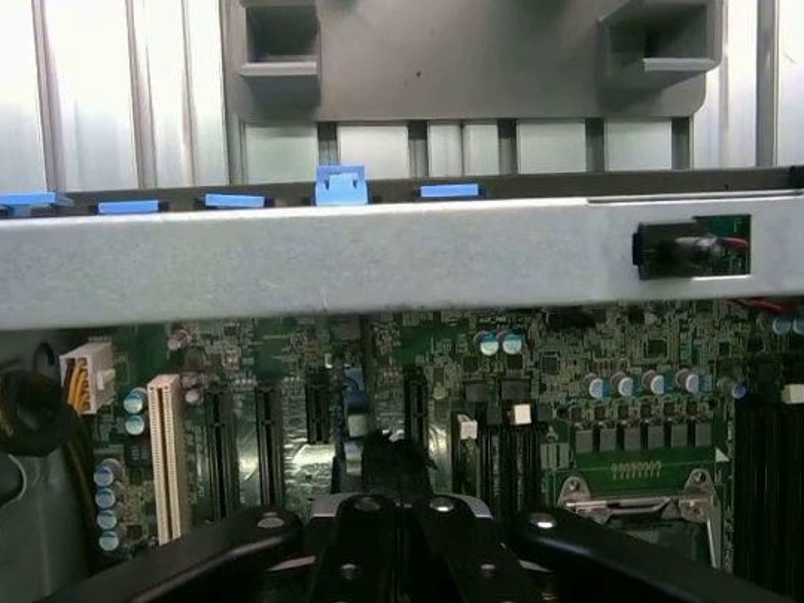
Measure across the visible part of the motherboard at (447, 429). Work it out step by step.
Real size ≈ 27.5 cm
Edges: (91, 423), (734, 435)
Size in the image = √((734 - 91)² + (435 - 423)²) = 643 px
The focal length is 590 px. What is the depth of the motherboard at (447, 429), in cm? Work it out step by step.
Depth = focal length × real size / size in the image = 590 × 27.5 / 643 = 25.2 cm
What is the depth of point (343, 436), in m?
0.25
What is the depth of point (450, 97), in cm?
25.4
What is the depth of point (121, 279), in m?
0.09
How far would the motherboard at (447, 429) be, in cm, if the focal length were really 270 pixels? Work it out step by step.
Depth = focal length × real size / size in the image = 270 × 27.5 / 643 = 11.5 cm
